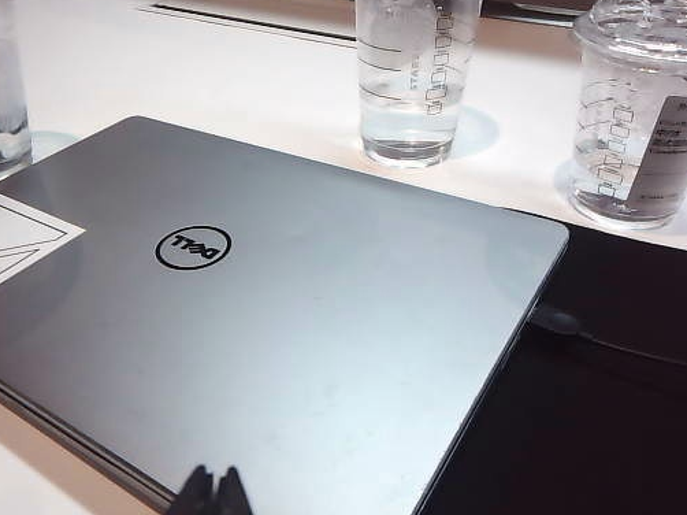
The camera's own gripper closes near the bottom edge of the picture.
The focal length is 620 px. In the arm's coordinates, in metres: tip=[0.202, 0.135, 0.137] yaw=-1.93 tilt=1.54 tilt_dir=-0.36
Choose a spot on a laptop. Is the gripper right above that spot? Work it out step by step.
Laptop: pixel (182, 297)
Spot straight below the gripper: below the picture
Error right in the picture ~ -0.041 m
Error up in the picture ~ 0.171 m
Picture right, in the arm's axes = (cos(yaw), sin(yaw)) = (cos(-1.93), sin(-1.93)) = (-0.352, -0.936)
Picture up, in the arm's axes = (-sin(yaw), cos(yaw)) = (0.936, -0.352)
Move = error right * picture right + error up * picture up = -0.041 * (-0.352, -0.936) + 0.171 * (0.936, -0.352) = (0.174, -0.022) m
Target = tip + move = (0.202, 0.135) + (0.174, -0.022) = (0.376, 0.113) m
Length of the move = sqrt(0.174**2 + (-0.022)**2) = 0.175 m
Lined up (within 0.02 m)? 0.175 >= 0.02, so no
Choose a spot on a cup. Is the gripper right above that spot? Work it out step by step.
Cup: pixel (642, 119)
Spot straight below the gripper: below the picture
Error right in the picture ~ 0.188 m
Error up in the picture ~ 0.244 m
Picture right, in the arm's axes = (cos(yaw), sin(yaw)) = (cos(-1.93), sin(-1.93)) = (-0.352, -0.936)
Picture up, in the arm's axes = (-sin(yaw), cos(yaw)) = (0.936, -0.352)
Move = error right * picture right + error up * picture up = 0.188 * (-0.352, -0.936) + 0.244 * (0.936, -0.352) = (0.162, -0.262) m
Target = tip + move = (0.202, 0.135) + (0.162, -0.262) = (0.364, -0.127) m
Length of the move = sqrt(0.162**2 + (-0.262)**2) = 0.308 m
Lined up (within 0.02 m)? 0.308 >= 0.02, so no
